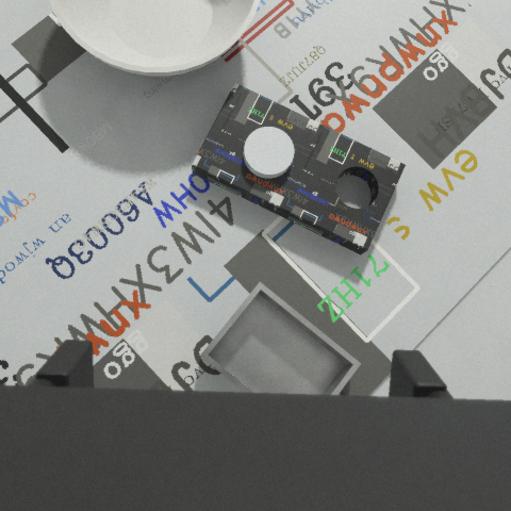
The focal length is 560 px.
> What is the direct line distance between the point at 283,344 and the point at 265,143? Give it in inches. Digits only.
4.3
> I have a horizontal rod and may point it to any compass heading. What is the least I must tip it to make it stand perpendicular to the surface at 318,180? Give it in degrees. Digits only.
90
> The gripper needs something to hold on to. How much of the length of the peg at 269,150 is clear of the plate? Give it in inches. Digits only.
0.3
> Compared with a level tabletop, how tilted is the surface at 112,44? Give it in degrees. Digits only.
41
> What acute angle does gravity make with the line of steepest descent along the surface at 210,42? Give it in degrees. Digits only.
49
